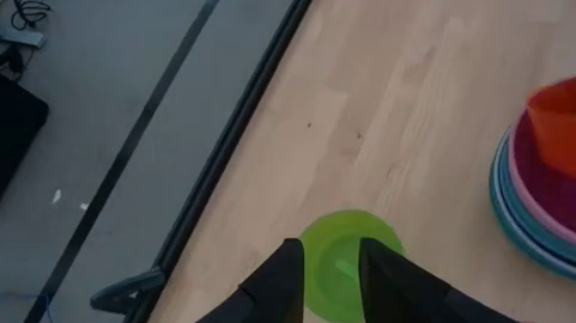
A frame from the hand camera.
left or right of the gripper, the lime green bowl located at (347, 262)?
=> Right
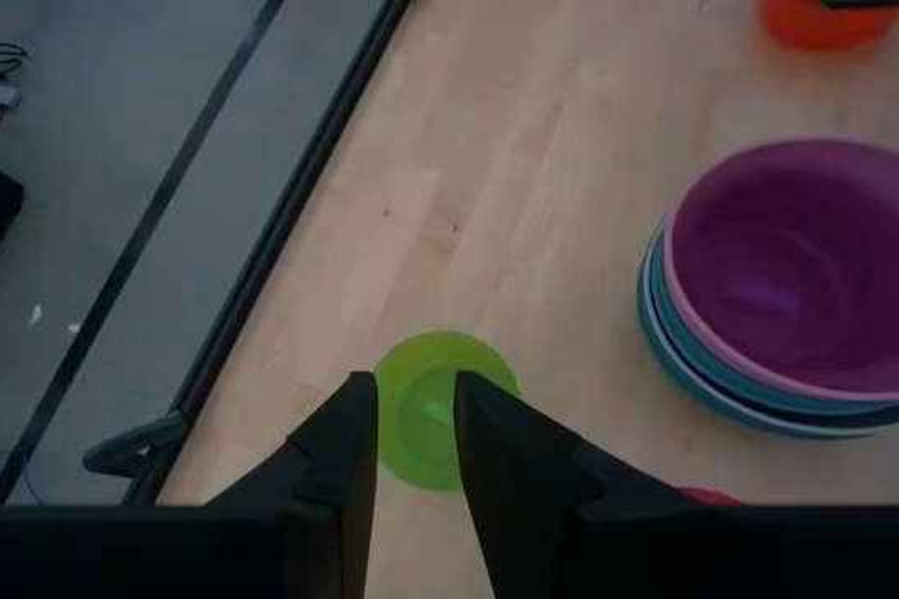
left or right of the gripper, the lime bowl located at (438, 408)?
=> Right
